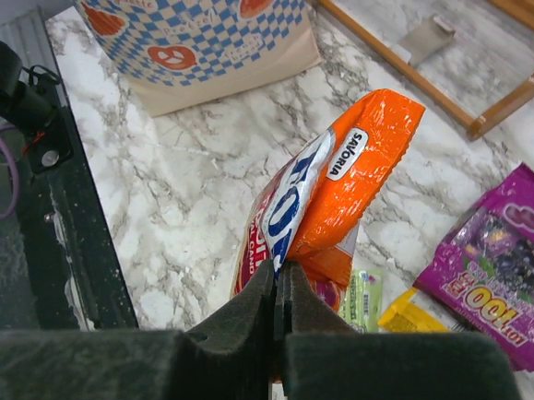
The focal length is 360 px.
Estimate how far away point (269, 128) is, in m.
0.514
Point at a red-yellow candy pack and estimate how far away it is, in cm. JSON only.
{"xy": [306, 214], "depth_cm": 14.0}
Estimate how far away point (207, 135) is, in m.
0.531
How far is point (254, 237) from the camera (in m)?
0.167
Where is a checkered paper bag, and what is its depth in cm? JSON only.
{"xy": [185, 52], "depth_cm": 39.0}
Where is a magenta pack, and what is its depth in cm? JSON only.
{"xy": [511, 266], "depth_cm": 34.1}
